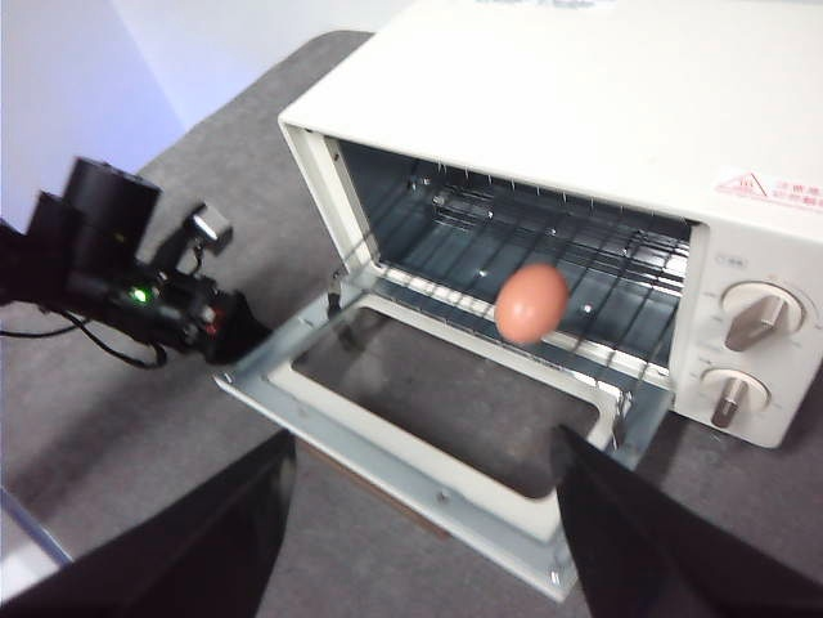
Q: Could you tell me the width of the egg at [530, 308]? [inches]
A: About 1.8 inches.
